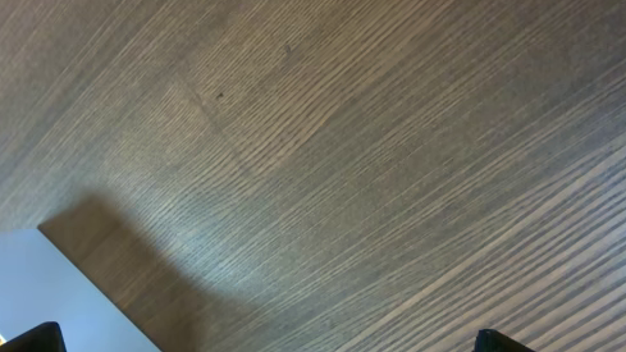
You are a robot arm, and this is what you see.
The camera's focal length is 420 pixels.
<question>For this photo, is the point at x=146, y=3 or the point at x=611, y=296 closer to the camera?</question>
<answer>The point at x=611, y=296.</answer>
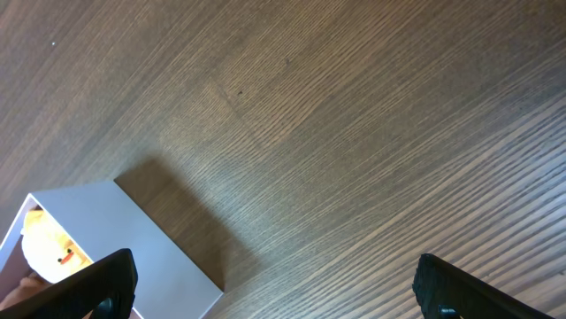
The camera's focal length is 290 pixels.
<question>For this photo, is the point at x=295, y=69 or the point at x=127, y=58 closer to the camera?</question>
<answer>The point at x=295, y=69.</answer>
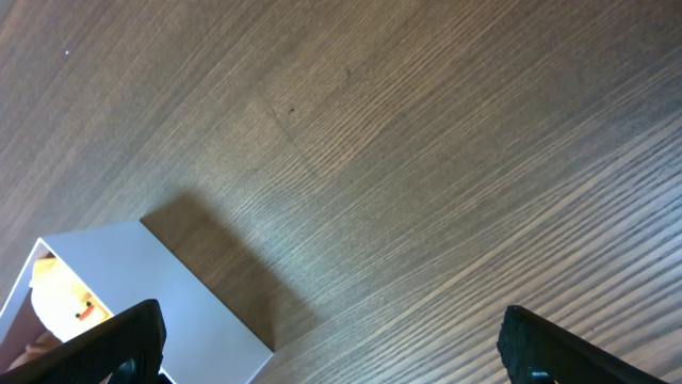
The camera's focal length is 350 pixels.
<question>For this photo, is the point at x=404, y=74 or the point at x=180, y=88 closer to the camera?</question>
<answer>The point at x=404, y=74.</answer>
